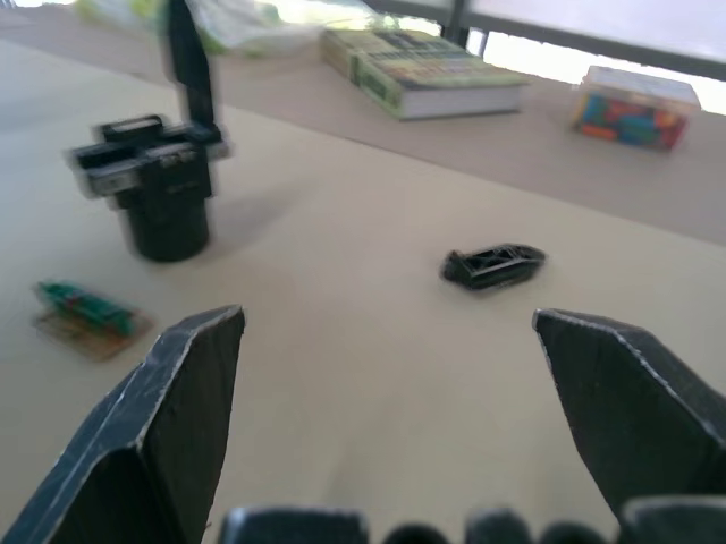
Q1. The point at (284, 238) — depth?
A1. Approximately 28.2 cm.

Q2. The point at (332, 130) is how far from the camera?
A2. Approximately 42.5 cm.

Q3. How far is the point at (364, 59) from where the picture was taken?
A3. Approximately 52.0 cm.

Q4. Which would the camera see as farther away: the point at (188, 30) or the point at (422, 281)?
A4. The point at (422, 281).

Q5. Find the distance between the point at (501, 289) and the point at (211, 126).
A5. Approximately 18.5 cm.

